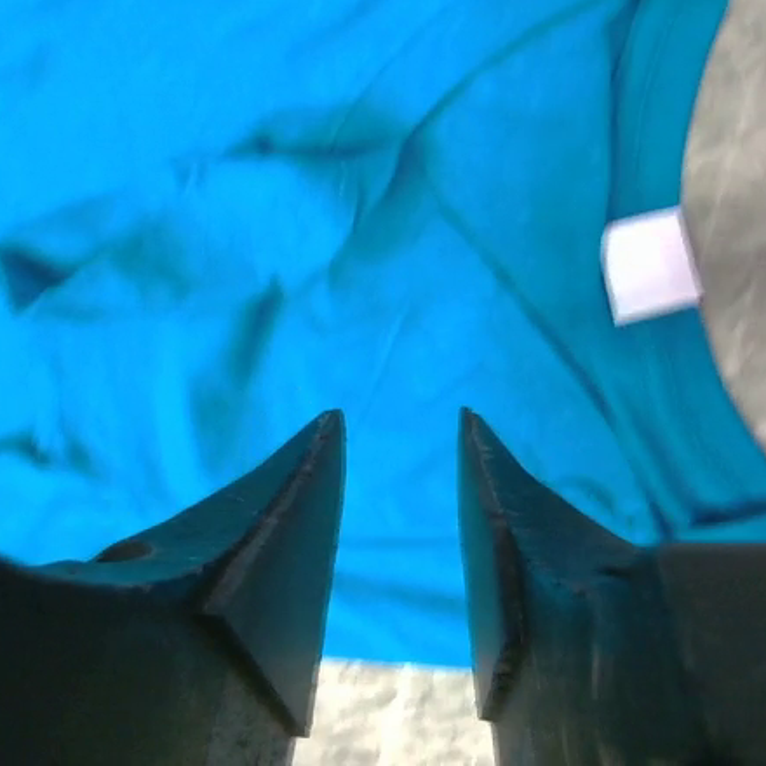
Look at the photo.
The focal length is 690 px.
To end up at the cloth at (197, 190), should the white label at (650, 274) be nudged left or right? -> Left
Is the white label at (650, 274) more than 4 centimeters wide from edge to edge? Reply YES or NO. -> NO
